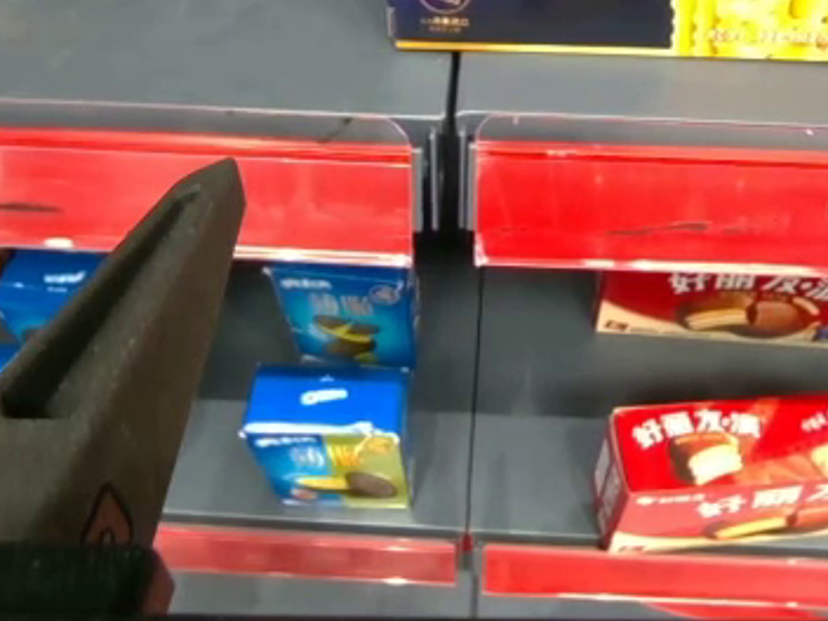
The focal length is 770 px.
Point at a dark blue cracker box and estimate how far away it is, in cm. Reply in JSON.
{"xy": [328, 412], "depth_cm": 46.5}
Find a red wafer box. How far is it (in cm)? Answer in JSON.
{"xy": [735, 471], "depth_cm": 47.0}
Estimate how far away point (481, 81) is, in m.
0.244
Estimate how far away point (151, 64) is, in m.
0.252
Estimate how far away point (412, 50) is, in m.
0.255
